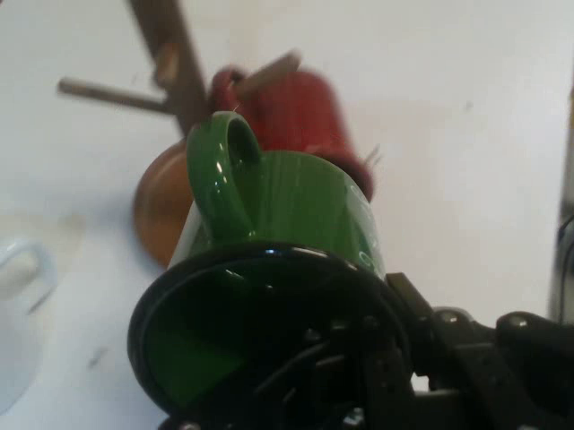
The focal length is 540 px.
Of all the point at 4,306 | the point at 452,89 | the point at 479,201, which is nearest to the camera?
the point at 4,306

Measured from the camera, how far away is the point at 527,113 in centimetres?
47.8

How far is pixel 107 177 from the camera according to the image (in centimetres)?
46.3

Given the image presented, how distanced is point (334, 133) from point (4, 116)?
33.1 centimetres

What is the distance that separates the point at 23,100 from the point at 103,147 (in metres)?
0.100

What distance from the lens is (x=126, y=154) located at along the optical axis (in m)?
0.475

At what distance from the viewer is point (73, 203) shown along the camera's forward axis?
1.481 feet

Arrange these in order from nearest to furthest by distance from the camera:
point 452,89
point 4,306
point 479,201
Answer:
point 4,306 < point 479,201 < point 452,89

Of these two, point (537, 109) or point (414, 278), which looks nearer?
point (414, 278)

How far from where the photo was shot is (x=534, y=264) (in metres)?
0.408

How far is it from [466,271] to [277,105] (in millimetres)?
191

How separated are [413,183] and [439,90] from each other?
104mm

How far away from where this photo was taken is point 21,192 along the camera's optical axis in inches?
18.05

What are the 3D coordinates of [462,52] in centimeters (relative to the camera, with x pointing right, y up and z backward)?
(16.5, 15.4, -51.8)

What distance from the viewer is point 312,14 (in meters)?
0.551

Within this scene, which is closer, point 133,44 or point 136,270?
point 136,270

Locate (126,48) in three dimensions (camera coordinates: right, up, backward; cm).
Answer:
(-15.9, 16.3, -53.7)

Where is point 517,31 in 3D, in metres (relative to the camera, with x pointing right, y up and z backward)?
(0.222, 0.176, -0.528)

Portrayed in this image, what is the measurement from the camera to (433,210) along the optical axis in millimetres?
435

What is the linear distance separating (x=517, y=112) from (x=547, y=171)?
2.51 inches

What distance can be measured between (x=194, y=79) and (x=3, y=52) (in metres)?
0.351

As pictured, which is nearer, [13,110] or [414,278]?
[414,278]

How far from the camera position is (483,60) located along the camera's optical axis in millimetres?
511
